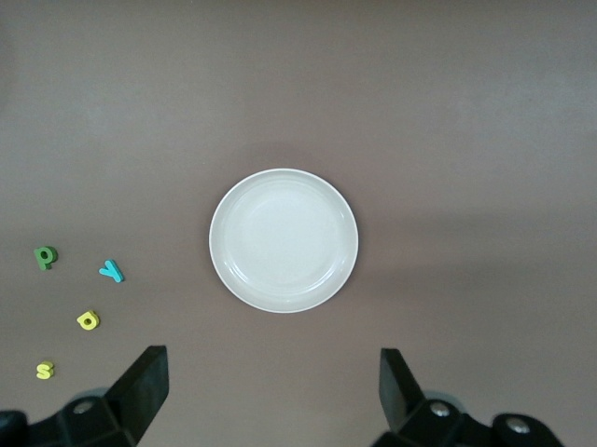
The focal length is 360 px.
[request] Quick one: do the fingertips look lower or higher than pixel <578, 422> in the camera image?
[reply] higher
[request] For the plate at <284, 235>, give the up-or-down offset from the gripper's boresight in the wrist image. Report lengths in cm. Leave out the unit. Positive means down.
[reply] -0.7
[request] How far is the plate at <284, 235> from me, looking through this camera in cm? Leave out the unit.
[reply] 49.9
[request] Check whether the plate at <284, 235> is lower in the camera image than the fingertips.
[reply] no
